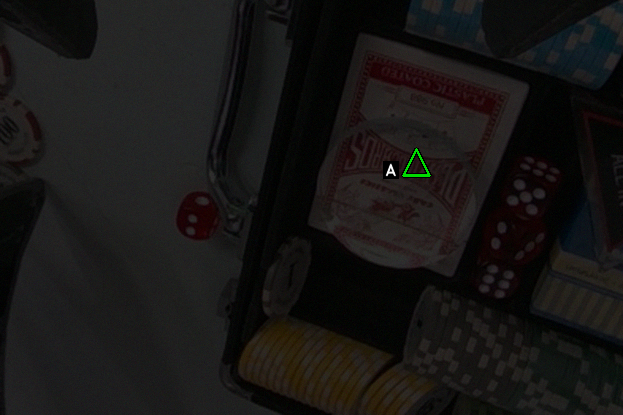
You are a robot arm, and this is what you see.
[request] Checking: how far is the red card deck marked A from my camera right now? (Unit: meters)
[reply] 0.264
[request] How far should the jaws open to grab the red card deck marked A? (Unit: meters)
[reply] 0.064
